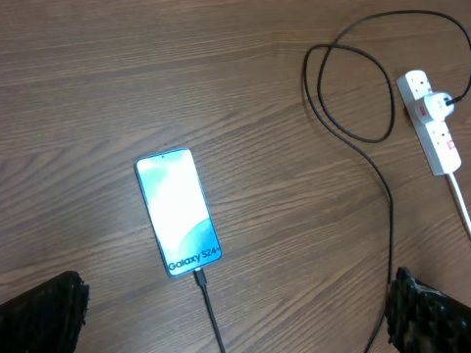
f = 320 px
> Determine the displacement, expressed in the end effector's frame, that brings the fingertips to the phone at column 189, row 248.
Left by 0.068 meters, down by 0.193 meters and forward by 0.260 meters.
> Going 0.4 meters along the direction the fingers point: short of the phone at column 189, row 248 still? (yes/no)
No.
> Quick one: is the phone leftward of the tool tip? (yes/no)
Yes.
